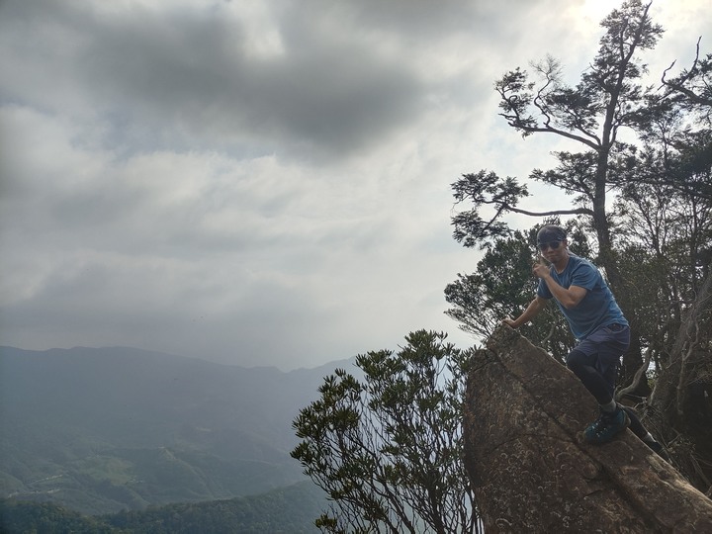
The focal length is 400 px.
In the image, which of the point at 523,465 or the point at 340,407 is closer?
the point at 523,465

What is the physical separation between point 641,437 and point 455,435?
108 inches

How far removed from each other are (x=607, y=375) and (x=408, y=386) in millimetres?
3040

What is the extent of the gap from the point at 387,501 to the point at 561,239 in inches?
194

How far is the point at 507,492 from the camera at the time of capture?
177 inches

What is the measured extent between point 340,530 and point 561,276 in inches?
188

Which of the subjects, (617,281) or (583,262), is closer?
(583,262)

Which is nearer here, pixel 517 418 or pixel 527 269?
pixel 517 418

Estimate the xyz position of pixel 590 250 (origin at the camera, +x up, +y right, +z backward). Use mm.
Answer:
(675, 9722, -16438)

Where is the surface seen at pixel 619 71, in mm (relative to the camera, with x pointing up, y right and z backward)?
(8846, 11936, -17984)

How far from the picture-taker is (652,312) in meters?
13.1

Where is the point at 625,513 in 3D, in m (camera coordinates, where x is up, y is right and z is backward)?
(-2.38, 2.60, -3.83)

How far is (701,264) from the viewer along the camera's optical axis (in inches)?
539

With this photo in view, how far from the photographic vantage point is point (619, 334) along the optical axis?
14.2 ft

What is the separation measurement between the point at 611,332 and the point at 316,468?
4666mm

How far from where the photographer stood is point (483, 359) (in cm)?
586

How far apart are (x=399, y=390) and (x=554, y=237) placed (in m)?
3.44

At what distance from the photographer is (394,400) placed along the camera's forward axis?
6570 mm

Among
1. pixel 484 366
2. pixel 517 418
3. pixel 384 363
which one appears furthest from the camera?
pixel 384 363

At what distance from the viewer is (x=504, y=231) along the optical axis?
18.8 m

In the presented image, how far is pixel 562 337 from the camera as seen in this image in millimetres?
14562

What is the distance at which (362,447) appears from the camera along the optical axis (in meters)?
6.56

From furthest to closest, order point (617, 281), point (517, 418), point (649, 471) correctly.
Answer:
point (617, 281) > point (517, 418) > point (649, 471)
